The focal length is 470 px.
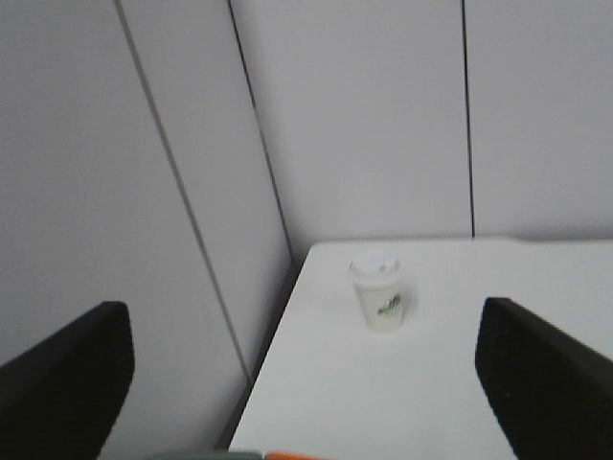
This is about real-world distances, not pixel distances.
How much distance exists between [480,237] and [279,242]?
392mm

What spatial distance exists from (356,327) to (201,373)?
25.4 centimetres

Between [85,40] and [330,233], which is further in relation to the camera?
[330,233]

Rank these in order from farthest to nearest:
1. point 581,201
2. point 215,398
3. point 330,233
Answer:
point 330,233 → point 581,201 → point 215,398

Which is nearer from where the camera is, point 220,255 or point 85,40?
point 85,40

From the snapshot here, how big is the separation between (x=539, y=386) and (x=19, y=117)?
399 millimetres

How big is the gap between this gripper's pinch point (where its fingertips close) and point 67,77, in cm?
39.6

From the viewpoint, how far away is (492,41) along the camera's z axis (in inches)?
29.02

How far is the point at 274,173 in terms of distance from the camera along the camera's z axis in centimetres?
94.2

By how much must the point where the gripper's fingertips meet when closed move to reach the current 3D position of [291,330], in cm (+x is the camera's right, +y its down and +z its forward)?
(-2.1, 16.5, 64.7)

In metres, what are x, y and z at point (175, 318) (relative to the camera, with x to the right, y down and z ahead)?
(-0.153, 0.130, 0.561)

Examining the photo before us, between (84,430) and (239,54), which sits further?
(239,54)

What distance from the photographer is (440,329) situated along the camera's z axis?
70.9 cm

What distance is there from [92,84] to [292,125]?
46.6 centimetres

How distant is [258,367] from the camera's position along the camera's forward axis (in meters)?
0.777

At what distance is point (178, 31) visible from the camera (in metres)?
0.616

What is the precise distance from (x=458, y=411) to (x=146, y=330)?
0.381 meters

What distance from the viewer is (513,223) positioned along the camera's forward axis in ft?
2.908

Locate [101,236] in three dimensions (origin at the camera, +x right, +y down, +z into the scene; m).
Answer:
(-0.192, 0.026, 0.448)

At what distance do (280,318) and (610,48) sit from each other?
0.692 m

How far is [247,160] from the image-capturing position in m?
0.817

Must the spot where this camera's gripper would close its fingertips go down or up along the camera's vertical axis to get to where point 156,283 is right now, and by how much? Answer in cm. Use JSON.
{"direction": "down", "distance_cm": 5.1}

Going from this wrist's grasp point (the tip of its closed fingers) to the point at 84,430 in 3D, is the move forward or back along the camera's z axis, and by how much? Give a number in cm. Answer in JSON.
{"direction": "back", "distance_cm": 2.4}

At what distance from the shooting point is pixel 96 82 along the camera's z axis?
457 mm

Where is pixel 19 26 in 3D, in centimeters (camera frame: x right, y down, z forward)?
(-22.6, -14.4, 37.7)

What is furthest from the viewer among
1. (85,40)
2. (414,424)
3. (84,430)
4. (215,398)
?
(215,398)

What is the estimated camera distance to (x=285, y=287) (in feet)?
3.169
